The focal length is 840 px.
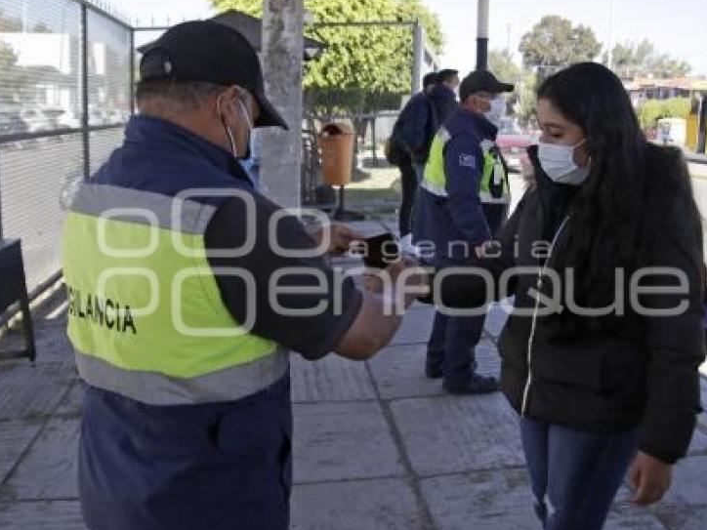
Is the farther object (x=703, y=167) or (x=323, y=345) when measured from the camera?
(x=703, y=167)

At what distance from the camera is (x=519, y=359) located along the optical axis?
8.13 feet

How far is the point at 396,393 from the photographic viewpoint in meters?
5.14

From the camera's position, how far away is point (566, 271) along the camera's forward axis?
7.55ft

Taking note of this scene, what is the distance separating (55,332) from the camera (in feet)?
21.2

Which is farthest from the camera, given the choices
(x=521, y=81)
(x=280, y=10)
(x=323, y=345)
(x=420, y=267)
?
(x=521, y=81)

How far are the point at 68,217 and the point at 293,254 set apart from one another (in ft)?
1.82

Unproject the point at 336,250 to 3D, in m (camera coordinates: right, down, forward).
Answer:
(-0.05, -0.04, 2.34)

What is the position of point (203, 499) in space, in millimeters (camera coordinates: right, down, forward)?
(-317, 496, 1795)

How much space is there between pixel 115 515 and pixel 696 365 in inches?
55.9

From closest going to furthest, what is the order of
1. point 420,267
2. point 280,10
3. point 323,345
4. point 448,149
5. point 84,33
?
point 323,345 < point 420,267 < point 448,149 < point 280,10 < point 84,33

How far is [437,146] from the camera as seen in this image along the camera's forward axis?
16.4 feet

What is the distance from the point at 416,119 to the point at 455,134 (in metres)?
2.96

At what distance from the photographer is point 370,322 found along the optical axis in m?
1.77

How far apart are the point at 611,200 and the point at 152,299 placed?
120cm

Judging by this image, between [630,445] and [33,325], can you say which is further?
[33,325]

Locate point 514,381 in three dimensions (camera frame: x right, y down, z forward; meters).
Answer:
(0.48, 0.35, 2.51)

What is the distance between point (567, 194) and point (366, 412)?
8.94 ft

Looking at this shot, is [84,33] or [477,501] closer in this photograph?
[477,501]

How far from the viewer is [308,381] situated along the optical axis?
5394 millimetres

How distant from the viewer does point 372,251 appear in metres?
2.24

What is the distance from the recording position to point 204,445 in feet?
5.79

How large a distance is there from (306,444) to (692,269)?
8.80ft
